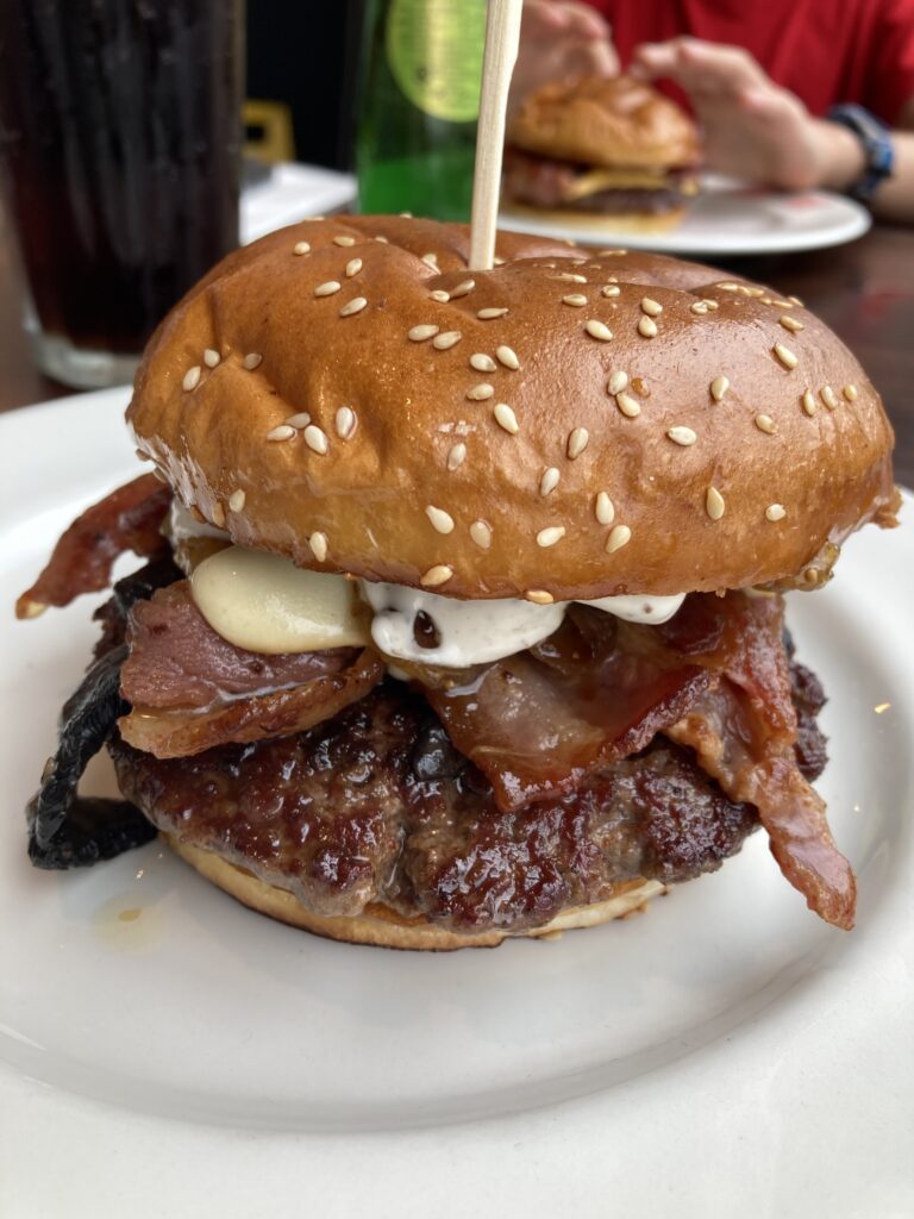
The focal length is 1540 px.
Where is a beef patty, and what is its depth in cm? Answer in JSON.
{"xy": [437, 817], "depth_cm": 24.9}
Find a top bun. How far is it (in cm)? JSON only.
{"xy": [512, 417], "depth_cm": 22.2}
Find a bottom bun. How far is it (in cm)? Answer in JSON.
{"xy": [393, 921], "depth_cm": 25.5}
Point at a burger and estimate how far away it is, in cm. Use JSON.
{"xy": [463, 588], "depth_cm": 22.7}
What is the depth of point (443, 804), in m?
0.251
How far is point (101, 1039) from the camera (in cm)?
24.2
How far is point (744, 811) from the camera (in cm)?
25.9
